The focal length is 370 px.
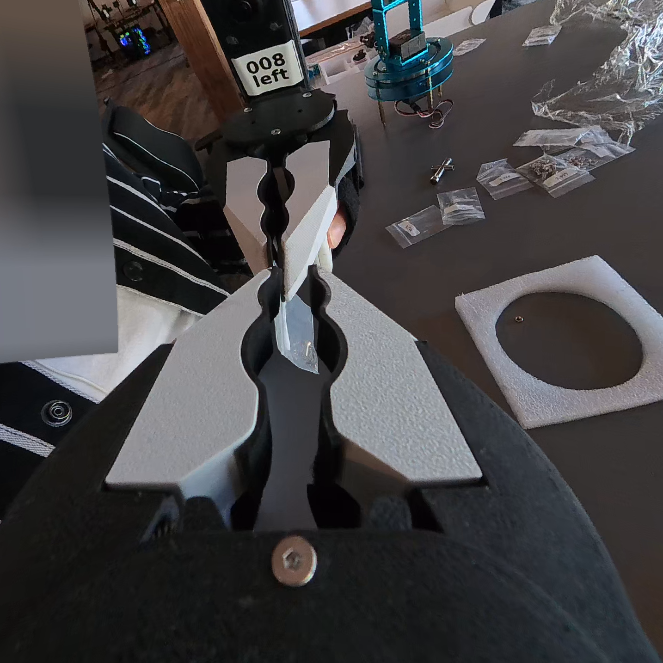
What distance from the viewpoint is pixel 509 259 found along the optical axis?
1.161ft

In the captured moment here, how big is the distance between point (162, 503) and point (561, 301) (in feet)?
1.10

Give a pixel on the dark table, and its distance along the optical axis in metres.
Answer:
(529, 267), 0.344 metres

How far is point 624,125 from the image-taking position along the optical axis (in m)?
0.41

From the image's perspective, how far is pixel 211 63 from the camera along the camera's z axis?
3.04 metres

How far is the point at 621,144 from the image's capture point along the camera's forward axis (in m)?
0.40

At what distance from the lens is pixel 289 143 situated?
0.21 meters

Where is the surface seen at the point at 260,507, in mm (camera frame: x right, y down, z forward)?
(-55, 129, 284)

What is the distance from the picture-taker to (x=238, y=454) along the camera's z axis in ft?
0.23

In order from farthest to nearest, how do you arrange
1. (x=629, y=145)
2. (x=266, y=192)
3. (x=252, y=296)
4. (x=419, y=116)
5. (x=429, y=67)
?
1. (x=419, y=116)
2. (x=429, y=67)
3. (x=629, y=145)
4. (x=266, y=192)
5. (x=252, y=296)

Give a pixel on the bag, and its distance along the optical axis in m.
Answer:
(296, 339), 0.166 m

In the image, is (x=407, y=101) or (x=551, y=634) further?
(x=407, y=101)

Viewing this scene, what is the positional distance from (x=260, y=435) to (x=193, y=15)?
3.91 metres

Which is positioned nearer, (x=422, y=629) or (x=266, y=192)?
(x=422, y=629)

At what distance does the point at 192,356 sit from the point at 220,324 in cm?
1.3

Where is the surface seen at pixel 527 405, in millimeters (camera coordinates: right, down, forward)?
(128, 47, 267)

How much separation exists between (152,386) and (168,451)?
18 mm

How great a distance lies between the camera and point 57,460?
65mm

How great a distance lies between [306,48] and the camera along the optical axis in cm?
229.8

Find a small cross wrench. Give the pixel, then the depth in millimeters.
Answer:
[440, 170], 443 millimeters
